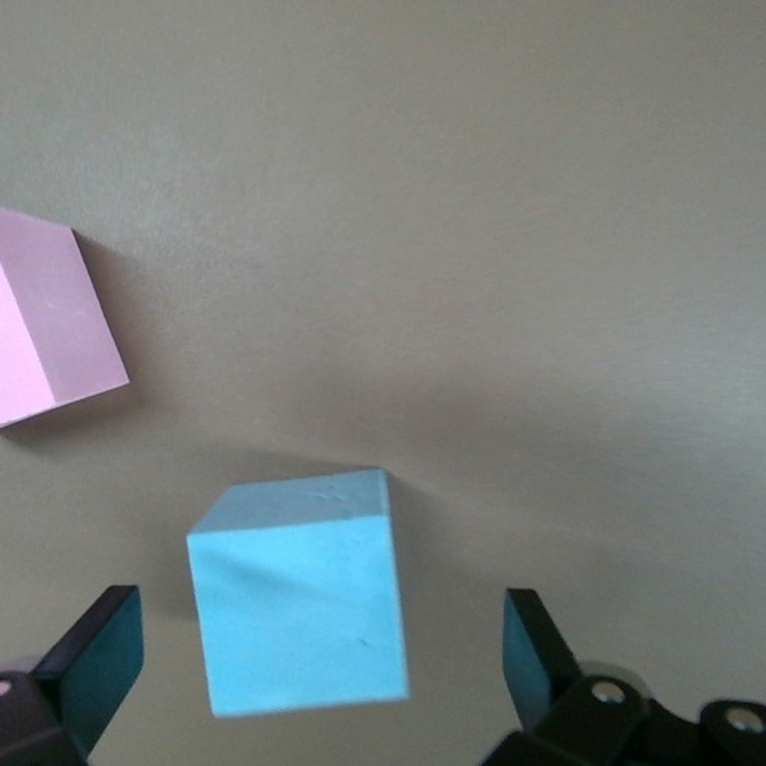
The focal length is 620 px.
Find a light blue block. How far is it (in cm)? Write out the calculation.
Location: (289, 557)
Endpoints: (199, 605), (397, 583)
Size in pixels = √((397 − 199)² + (605 − 583)²) = 199 px
Actual size ≈ 6.1 cm
Distance from the camera = focal length × actual size / size in pixels = 620 × 6.1 / 199 = 19.0 cm
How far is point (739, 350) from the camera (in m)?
0.24
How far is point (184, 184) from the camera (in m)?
0.23
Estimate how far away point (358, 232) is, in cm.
23.4
